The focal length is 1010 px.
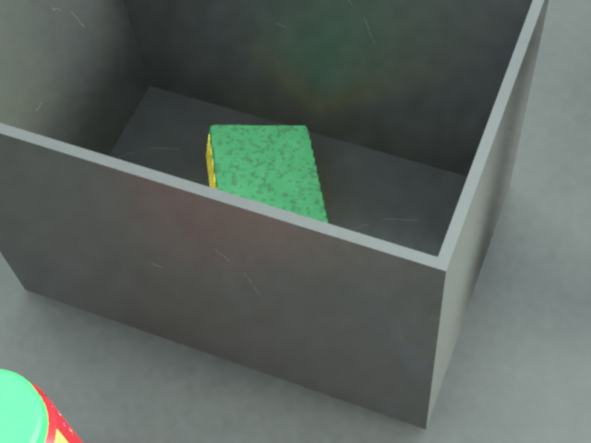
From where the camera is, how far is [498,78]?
0.643 metres

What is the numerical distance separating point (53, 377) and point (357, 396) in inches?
8.23

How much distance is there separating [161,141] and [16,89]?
0.170 m

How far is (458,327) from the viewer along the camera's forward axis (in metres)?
0.664

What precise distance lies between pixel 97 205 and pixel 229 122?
25.0cm

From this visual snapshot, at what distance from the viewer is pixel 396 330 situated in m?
0.544

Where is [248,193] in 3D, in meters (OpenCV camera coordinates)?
(-0.032, -0.019, 0.695)

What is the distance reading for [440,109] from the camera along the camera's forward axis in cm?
69.3

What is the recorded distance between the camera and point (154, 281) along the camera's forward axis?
61.9cm

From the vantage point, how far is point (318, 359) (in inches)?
24.55

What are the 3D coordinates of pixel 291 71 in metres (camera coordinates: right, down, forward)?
(-0.003, -0.107, 0.722)

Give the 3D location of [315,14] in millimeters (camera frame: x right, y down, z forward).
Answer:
(13, -135, 659)

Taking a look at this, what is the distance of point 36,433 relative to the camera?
51.8cm

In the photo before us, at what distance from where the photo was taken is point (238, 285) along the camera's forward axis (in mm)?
574

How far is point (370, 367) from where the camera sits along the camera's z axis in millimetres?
602

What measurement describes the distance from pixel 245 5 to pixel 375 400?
274mm

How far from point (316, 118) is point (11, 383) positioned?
12.78 inches
